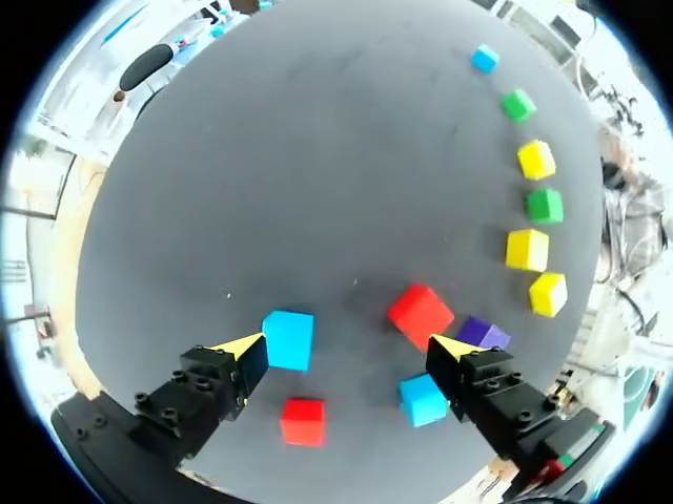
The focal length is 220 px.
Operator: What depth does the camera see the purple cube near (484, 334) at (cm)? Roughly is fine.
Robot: 13 cm.
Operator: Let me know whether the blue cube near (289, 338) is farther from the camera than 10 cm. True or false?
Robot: True.
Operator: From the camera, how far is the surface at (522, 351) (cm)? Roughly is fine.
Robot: 16 cm.
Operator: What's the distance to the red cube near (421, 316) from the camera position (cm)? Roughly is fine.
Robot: 13 cm.
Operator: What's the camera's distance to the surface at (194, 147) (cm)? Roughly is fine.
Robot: 15 cm.
